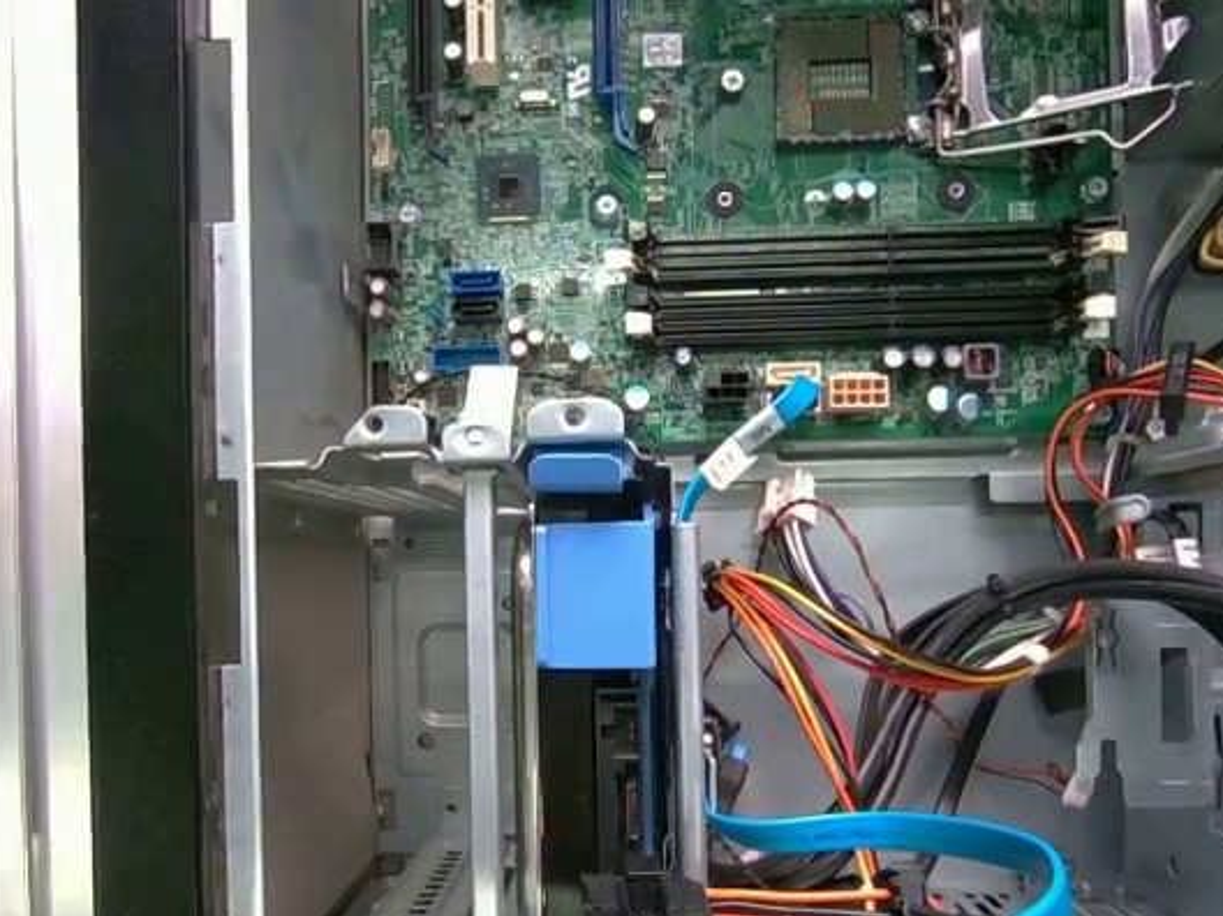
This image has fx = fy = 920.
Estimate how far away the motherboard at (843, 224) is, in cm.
29.5
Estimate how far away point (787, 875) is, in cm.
24.9
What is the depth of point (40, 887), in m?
0.337
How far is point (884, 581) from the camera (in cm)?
31.2
